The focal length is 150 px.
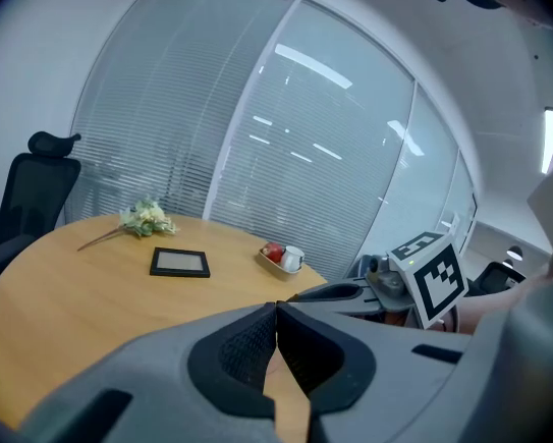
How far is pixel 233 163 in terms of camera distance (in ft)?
2.392

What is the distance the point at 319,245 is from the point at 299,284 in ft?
1.648

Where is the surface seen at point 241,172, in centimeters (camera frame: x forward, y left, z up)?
(75.0, 17.4, 24.9)

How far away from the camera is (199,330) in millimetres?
61

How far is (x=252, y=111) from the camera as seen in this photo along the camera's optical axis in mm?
671

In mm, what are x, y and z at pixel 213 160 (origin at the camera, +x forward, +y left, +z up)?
(705, 312, 307)

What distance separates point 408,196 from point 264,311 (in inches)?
57.92

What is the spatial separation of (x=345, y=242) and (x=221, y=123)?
41.05 inches

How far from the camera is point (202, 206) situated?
753 millimetres

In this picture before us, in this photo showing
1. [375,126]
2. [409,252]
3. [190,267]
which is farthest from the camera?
[375,126]

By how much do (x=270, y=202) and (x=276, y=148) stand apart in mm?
285

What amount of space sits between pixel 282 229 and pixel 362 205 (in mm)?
562

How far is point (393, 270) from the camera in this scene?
0.143 meters

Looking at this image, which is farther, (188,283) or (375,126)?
(375,126)

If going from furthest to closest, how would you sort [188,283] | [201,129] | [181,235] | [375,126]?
[375,126] > [201,129] > [181,235] > [188,283]

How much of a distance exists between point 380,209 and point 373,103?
722 millimetres

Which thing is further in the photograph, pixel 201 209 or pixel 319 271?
pixel 319 271

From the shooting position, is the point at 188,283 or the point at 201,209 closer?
the point at 188,283

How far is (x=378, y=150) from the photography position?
87.0 centimetres

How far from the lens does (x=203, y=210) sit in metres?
0.759

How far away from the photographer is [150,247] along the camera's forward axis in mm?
369

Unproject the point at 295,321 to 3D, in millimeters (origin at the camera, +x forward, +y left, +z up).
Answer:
(83, -12, -61)

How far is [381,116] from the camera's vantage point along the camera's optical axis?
0.806 m
